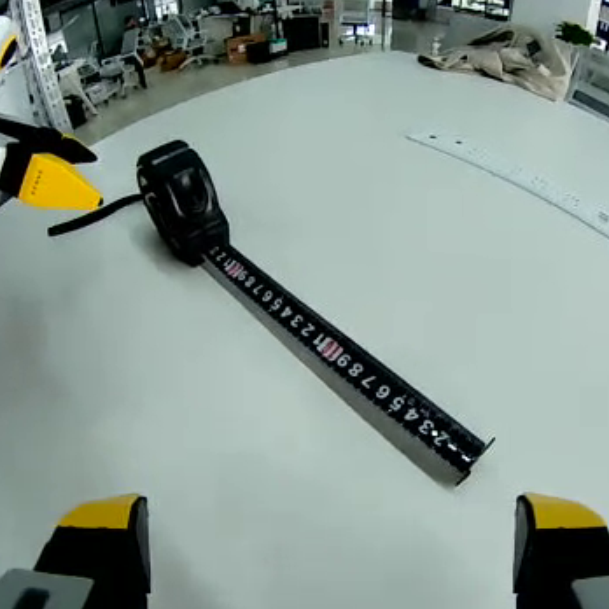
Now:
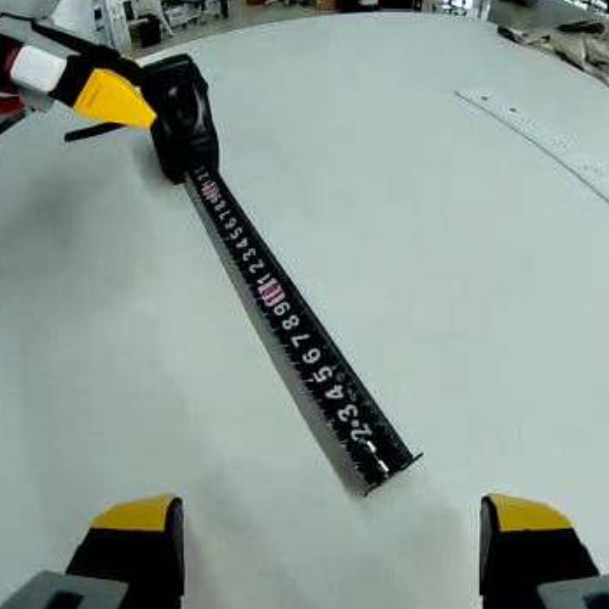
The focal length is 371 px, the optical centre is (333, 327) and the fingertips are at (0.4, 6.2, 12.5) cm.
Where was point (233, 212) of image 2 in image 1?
[267, 286]
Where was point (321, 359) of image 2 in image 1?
[391, 392]
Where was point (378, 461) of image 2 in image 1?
[461, 456]
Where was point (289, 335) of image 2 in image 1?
[358, 380]
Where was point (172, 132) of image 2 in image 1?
[185, 218]
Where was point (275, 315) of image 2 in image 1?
[340, 367]
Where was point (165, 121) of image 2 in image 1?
[178, 209]
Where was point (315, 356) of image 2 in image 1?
[386, 391]
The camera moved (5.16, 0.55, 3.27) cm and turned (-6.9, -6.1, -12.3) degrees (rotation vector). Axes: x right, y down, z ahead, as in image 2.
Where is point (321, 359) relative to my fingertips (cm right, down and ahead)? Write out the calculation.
In image 1: (391, 392)
Lens distortion: small
With the camera's turn undone = (391, 392) rotated by (6.9, 6.1, 12.3) degrees = (420, 363)
Parallax in x = 420 − 321 = 99 px
Pixels from centre = 420 − 333 = 87 px
Depth = (focal length × move right − pixels from centre × move ahead) / parallax = (371 × 5.16 − 87 × 3.27) / 99 = (1914.36 − 284.49) / 99 = 1629.87 / 99 = 16.5 cm
Right of the camera = (x − centre x) × depth / focal length = (321 − 333) × 16.5 / 371 = -0.5 cm
Down from the camera = (y − centre y) × depth / focal length = (359 − 327) × 16.5 / 371 = 1.4 cm
From the fingertips = (right, down, depth) − fingertips = (-0.5, 1.4, 16.5) − (0.4, 6.2, 12.5) = (-0.9, -4.8, 4.0) cm
Between the fingers? no
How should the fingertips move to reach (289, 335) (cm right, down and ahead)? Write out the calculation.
In image 1: (358, 380)
Lens distortion: small
With the camera's turn undone = (358, 380) rotated by (6.9, 6.1, 12.3) degrees = (390, 344)
Parallax in x = 390 − 289 = 101 px
Pixels from centre = 390 − 333 = 57 px
Depth = (focal length × move right − pixels from centre × move ahead) / parallax = (371 × 5.16 − 57 × 3.27) / 101 = (1914.36 − 186.39) / 101 = 1727.97 / 101 = 17.1 cm
Right of the camera = (x − centre x) × depth / focal length = (289 − 333) × 17.1 / 371 = -2.0 cm
Down from the camera = (y − centre y) × depth / focal length = (335 − 327) × 17.1 / 371 = 0.4 cm
From the fingertips = (right, down, depth) − fingertips = (-2.0, 0.4, 17.1) − (0.4, 6.2, 12.5) = (-2.4, -5.8, 4.6) cm
Between the fingers? no
